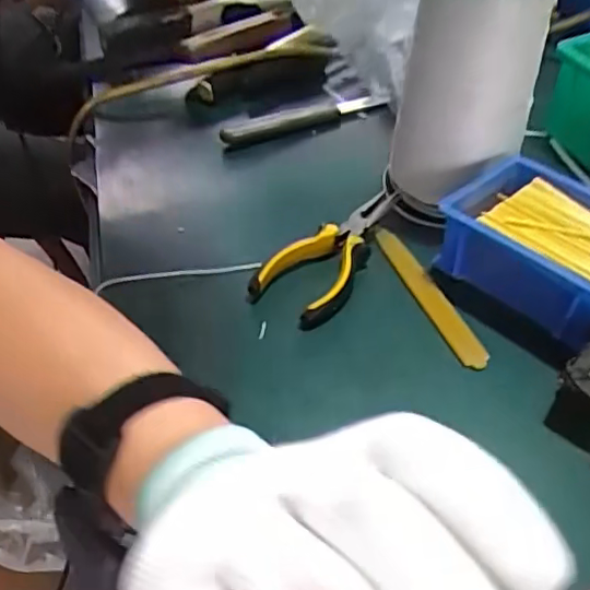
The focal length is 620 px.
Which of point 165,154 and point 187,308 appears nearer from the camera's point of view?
point 187,308

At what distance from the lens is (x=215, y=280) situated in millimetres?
507

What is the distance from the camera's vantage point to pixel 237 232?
0.617m

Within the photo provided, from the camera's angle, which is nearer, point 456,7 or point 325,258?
point 456,7

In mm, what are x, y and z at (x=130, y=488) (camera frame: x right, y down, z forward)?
(-67, 80, 239)

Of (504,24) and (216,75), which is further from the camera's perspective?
(216,75)

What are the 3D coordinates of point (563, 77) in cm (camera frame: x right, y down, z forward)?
(24.1, -18.1, 62.8)

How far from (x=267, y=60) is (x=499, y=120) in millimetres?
258

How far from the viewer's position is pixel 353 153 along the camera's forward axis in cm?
63.9

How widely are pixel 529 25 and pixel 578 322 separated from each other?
201mm

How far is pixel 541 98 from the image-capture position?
68.7 cm

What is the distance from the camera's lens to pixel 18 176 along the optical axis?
92.1 centimetres

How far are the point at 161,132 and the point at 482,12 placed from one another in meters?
0.345

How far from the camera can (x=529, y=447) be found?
1.307 feet

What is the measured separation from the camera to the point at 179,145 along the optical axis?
0.649 m

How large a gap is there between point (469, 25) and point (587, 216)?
0.493ft

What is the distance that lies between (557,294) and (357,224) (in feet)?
0.544

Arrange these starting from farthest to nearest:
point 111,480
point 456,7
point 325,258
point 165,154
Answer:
point 165,154, point 325,258, point 456,7, point 111,480

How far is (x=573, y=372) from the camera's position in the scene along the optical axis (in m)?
0.383

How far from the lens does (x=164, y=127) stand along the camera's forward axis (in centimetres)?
68.8

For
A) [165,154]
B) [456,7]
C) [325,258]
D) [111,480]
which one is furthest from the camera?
[165,154]

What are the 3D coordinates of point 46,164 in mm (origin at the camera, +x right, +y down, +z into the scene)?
(-335, -156, 906)

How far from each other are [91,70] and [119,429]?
65.8 cm
